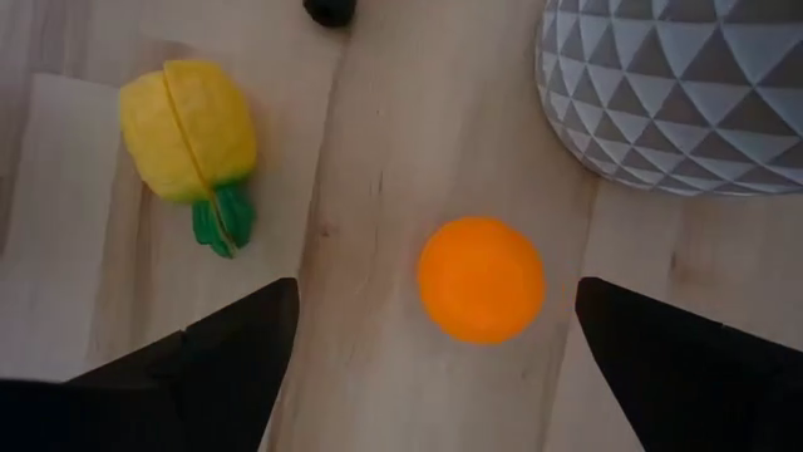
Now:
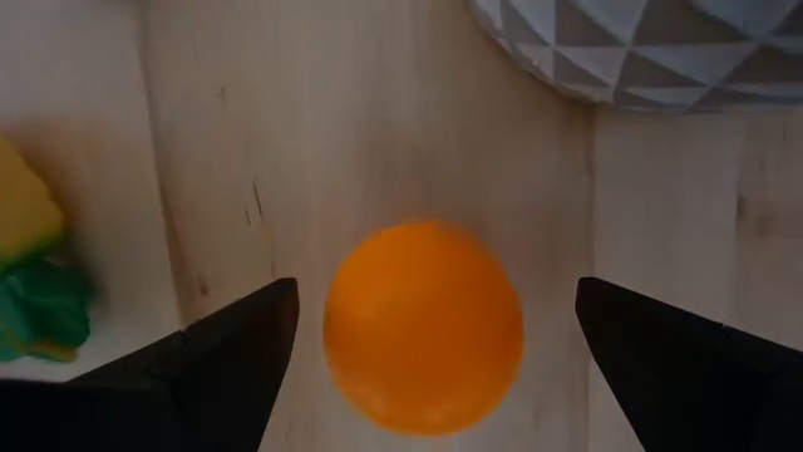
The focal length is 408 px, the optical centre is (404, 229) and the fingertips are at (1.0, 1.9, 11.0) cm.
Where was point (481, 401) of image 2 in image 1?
[516, 323]
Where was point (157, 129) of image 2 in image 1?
[329, 123]
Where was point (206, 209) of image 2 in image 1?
[344, 180]
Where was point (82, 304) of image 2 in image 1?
[250, 222]
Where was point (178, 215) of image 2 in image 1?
[323, 182]
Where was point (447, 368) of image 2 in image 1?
[501, 298]
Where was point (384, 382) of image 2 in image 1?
[462, 298]
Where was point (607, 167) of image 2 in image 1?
[600, 215]
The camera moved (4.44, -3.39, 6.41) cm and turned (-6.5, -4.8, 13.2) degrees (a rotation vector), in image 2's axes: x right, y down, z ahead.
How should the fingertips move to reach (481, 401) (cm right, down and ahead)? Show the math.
Same point in image 1: (516, 323)
Lens distortion: small
Without the rotation = (516, 323) rotated by (6.5, 4.8, -13.2) degrees = (565, 246)
Disparity in y = 246 - 401 = -155 px
Pixels from centre = 246 - 229 = 17 px
Depth = (focal length * move down - pixels from centre * move ahead) / disparity = (408 * (-3.39) - 17 * 6.41) / (-155) = (-1383.12 - 108.97) / (-155) = -1492.09 / (-155) = 9.6 cm
Right of the camera = (x - centre x) * depth / focal length = (481 - 404) * 9.6 / 408 = 1.8 cm
Down from the camera = (y - centre y) * depth / focal length = (401 - 229) * 9.6 / 408 = 4.0 cm
Offset = (right, down, depth) - fingertips = (1.8, 4.0, 9.6) - (1.0, 1.9, 11.0) = (0.8, 2.1, -1.4) cm
Would closing now pinch that exact spot? maybe
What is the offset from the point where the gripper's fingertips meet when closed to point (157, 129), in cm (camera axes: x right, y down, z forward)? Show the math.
Same point in image 1: (329, 123)
Lens distortion: small
Without the rotation = (329, 123) rotated by (6.5, 4.8, -13.2) degrees = (334, 91)
Disparity in x = 334 - 157 = 177 px
Pixels from centre = 334 - 404 = -70 px
Depth = (focal length * move right - pixels from centre * move ahead) / disparity = (408 * 4.44 - (-70) * 6.41) / 177 = (1811.52 - (-448.7)) / 177 = 2260.22 / 177 = 12.8 cm
Right of the camera = (x - centre x) * depth / focal length = (157 - 404) * 12.8 / 408 = -7.7 cm
Down from the camera = (y - centre y) * depth / focal length = (129 - 229) * 12.8 / 408 = -3.1 cm
Offset = (right, down, depth) - fingertips = (-7.7, -3.1, 12.8) - (1.0, 1.9, 11.0) = (-8.7, -5.0, 1.8) cm
Would closing now pinch that exact spot? no
